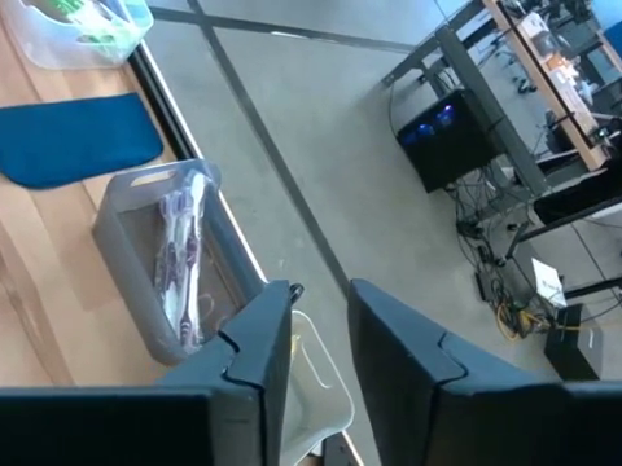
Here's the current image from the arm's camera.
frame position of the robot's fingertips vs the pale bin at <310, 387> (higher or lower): higher
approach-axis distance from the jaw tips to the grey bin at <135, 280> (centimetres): 28
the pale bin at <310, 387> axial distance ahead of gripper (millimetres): 299
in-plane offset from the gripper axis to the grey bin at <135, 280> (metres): left: 0.16; down: 0.14
